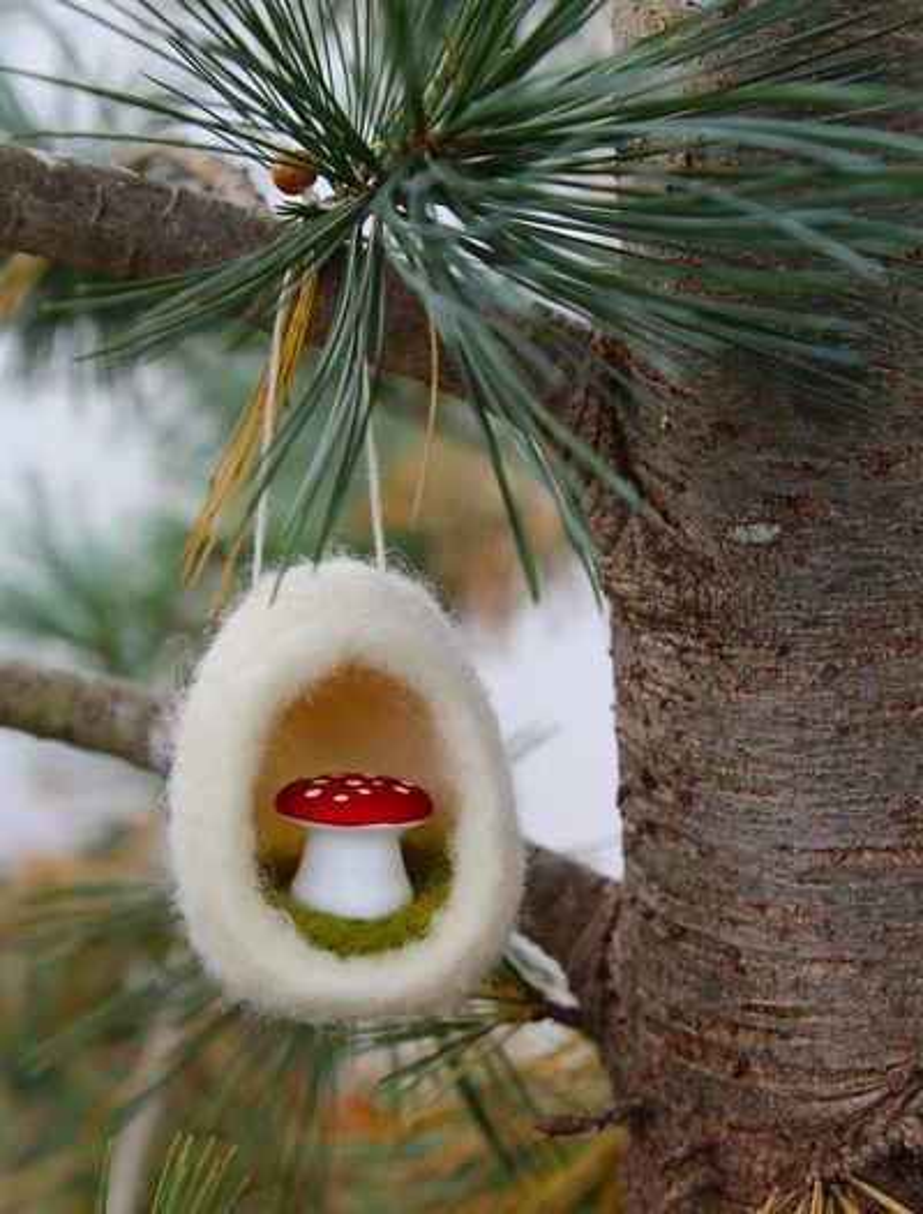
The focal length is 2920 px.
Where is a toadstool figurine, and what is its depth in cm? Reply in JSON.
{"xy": [354, 841], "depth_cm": 47.7}
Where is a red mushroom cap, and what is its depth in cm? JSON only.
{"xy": [354, 802], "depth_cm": 47.6}
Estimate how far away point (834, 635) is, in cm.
46.1
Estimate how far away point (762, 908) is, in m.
0.479
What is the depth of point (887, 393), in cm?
44.9
